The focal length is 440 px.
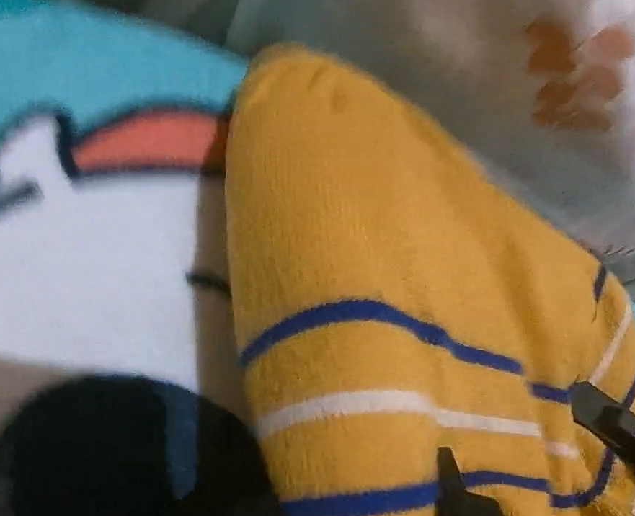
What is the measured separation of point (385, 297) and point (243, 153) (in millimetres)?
70

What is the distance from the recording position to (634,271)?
1.303ft

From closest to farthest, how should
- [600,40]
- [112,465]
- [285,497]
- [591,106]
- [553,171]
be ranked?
1. [285,497]
2. [112,465]
3. [600,40]
4. [591,106]
5. [553,171]

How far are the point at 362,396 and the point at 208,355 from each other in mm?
69

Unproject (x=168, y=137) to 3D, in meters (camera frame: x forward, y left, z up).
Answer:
(0.178, 0.064, 0.053)

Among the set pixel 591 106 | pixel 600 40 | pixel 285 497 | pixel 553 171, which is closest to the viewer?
pixel 285 497

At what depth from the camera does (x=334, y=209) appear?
12.8 cm

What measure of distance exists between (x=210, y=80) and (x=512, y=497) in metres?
0.226

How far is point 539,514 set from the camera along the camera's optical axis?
13.4 centimetres

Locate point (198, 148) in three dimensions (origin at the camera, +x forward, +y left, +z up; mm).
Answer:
(184, 51, 48)

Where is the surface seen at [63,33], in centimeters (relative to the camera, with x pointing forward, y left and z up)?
(17.2, 12.6, 11.7)

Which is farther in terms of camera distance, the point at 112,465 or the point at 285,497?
the point at 112,465

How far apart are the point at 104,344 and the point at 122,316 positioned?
12mm

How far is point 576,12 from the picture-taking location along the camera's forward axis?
16.3 centimetres

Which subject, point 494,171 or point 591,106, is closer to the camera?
point 591,106

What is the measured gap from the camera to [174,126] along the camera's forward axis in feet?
0.598

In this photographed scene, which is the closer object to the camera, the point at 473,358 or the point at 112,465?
the point at 112,465

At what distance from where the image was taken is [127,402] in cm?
12.6

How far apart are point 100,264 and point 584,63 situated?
0.237 metres

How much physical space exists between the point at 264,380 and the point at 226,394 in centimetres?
4.4

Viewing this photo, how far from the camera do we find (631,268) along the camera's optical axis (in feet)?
1.287

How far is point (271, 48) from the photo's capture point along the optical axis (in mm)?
236

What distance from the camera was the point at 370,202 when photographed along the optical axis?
5.38 inches
